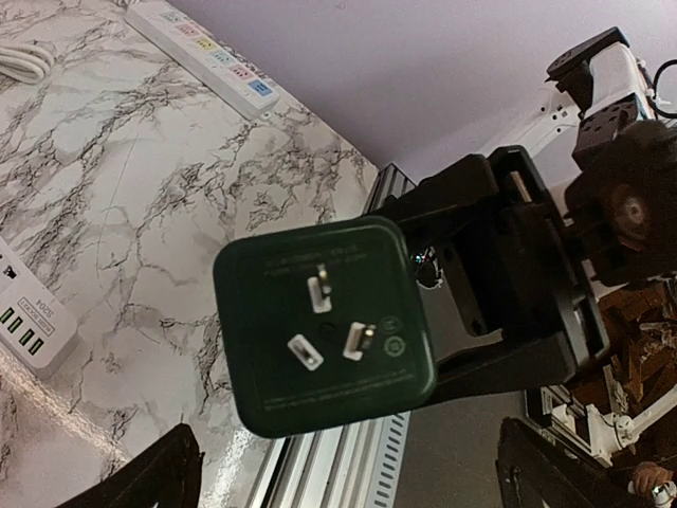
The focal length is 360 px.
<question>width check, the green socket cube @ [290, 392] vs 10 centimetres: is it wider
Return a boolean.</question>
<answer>false</answer>
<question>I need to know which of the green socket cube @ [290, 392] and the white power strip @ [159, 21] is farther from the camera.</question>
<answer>white power strip</answer>
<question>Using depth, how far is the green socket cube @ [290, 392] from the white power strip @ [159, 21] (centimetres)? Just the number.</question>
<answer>59.8</answer>
